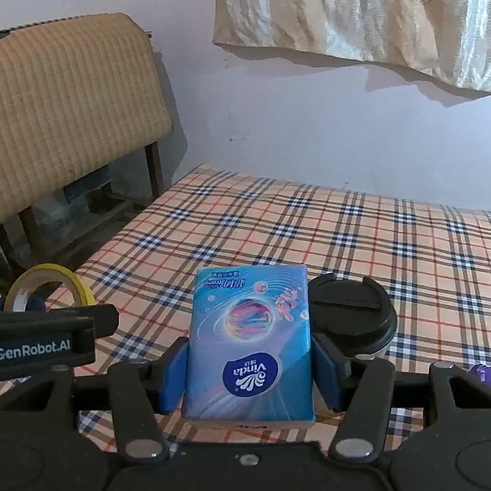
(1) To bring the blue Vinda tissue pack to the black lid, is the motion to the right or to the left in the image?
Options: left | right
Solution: right
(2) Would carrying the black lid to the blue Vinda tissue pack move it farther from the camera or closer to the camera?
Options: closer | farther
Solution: closer
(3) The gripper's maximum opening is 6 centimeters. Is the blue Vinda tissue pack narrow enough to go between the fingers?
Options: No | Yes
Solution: Yes
